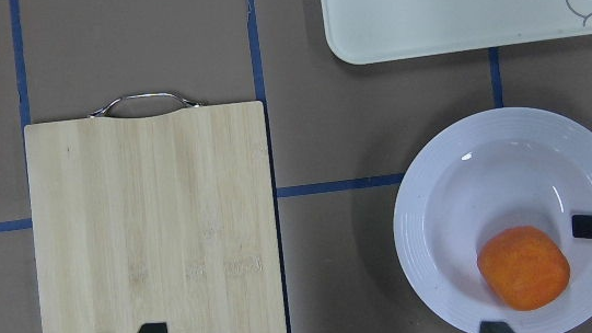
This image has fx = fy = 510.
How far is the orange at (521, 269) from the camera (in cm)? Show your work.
Real size ≈ 7.0 cm
Opposite edges: (497, 294), (551, 240)
Size in the image = √((551 − 497)² + (294 − 240)²) = 76 px
Distance from the camera = focal length × real size ÷ size in the image = 510 × 7.0 ÷ 76 = 47.0 cm
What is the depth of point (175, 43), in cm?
51.8
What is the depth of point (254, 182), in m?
0.501
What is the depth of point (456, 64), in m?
0.518
